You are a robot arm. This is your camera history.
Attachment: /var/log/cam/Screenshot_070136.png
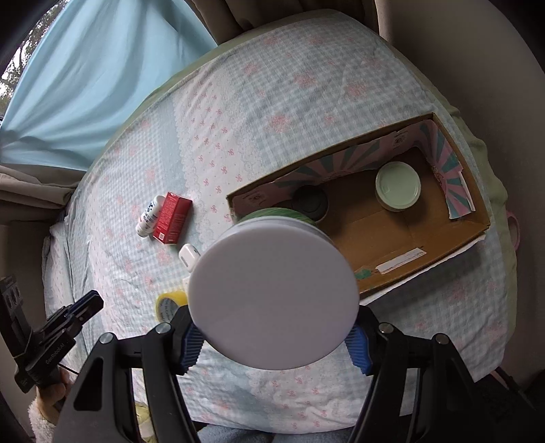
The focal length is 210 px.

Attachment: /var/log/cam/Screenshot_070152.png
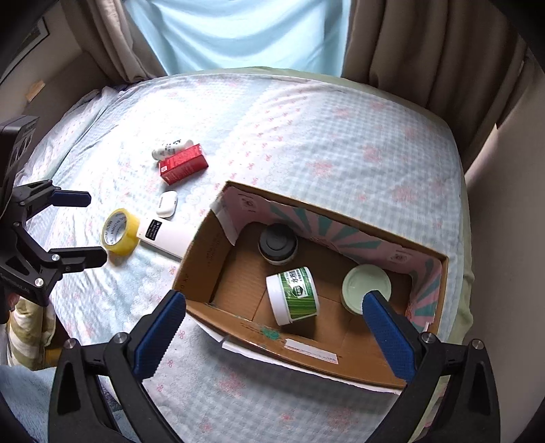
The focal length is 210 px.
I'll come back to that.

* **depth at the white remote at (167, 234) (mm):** 362
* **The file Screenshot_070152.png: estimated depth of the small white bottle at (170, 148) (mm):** 412
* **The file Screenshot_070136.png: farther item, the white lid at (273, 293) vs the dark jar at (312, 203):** dark jar
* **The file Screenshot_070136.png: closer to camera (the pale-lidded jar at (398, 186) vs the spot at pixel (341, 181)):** pale-lidded jar at (398, 186)
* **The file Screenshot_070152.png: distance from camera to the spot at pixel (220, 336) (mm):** 211
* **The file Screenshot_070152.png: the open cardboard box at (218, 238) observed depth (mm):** 291
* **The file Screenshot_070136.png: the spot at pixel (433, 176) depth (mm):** 259
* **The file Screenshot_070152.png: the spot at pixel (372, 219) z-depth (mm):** 334
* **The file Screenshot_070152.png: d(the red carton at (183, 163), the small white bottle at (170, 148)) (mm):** 73
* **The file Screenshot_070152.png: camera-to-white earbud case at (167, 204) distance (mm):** 383
